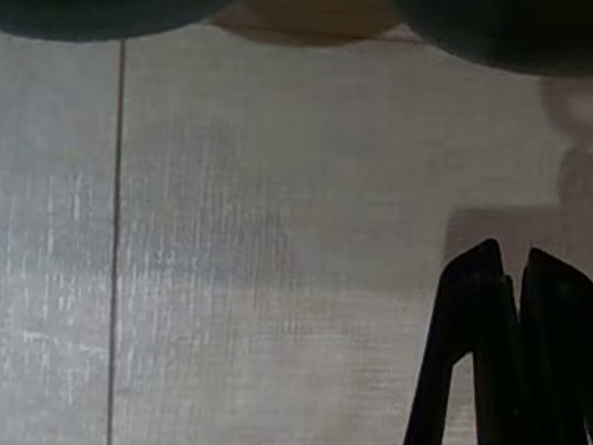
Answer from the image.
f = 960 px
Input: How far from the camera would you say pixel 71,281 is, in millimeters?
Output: About 274 mm.
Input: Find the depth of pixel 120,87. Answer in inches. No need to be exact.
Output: About 11 in.
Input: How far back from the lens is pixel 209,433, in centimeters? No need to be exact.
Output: About 27 cm.
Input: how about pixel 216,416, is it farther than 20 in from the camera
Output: Nope.
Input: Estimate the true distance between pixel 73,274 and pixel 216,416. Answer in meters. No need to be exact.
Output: About 0.06 m.
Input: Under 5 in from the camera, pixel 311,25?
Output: Nope.
